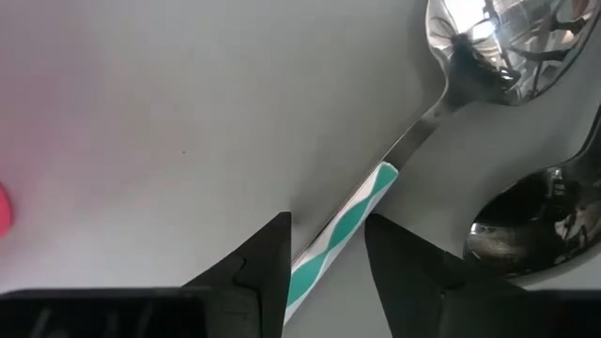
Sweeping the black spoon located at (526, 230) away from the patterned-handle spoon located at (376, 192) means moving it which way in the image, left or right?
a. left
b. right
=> b
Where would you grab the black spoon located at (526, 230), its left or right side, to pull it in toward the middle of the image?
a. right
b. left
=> b
